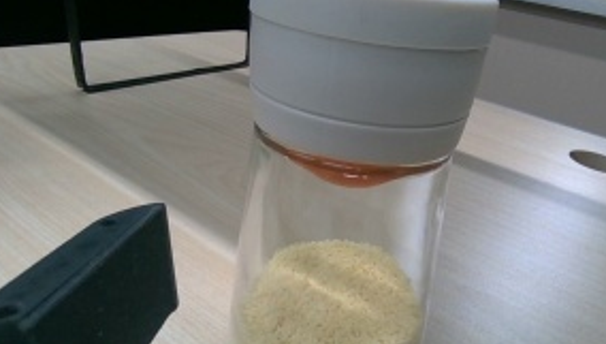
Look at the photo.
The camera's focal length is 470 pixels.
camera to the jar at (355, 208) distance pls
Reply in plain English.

4.5 inches.

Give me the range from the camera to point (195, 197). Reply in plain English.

It's 11.7 inches away.

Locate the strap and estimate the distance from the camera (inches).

I don't see any strap in this image.

